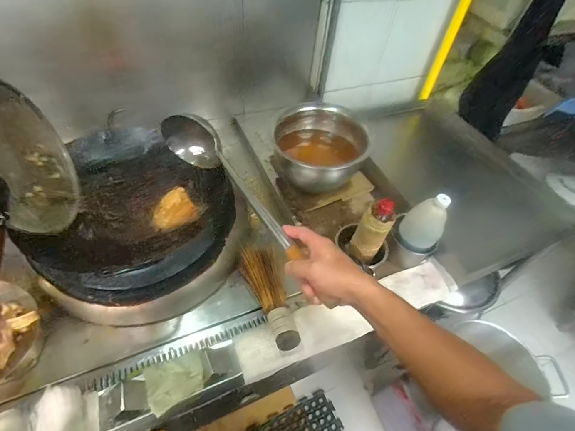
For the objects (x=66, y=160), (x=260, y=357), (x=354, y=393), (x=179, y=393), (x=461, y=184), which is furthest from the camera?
(x=461, y=184)

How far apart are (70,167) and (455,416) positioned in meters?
0.850

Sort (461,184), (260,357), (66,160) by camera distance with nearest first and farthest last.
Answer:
(260,357), (66,160), (461,184)

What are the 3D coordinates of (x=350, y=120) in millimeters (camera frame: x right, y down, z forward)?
(175, -267, 924)

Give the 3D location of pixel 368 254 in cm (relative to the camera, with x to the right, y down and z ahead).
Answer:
(18.3, 8.8, 74.5)

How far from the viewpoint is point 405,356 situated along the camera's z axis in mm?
427

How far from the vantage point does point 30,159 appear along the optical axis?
67.2cm

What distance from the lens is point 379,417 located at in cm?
123.0

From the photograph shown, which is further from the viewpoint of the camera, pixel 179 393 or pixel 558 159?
pixel 558 159

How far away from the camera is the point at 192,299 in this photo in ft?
2.554

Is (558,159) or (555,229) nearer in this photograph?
(555,229)

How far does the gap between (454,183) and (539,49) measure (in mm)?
580

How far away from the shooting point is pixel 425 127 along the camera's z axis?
148.3cm

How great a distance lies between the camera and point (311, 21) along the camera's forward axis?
3.721ft

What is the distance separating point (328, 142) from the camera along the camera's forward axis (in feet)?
3.289

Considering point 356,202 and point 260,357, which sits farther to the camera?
point 356,202

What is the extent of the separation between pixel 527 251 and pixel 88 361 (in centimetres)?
168.0

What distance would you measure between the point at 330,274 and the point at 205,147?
0.426 metres

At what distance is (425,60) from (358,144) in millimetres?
637

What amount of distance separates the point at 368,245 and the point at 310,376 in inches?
31.85

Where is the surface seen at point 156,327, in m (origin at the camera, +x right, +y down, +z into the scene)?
(-0.299, 0.256, 0.754)

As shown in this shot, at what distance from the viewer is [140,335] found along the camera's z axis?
2.427 ft

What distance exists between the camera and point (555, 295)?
1509 millimetres
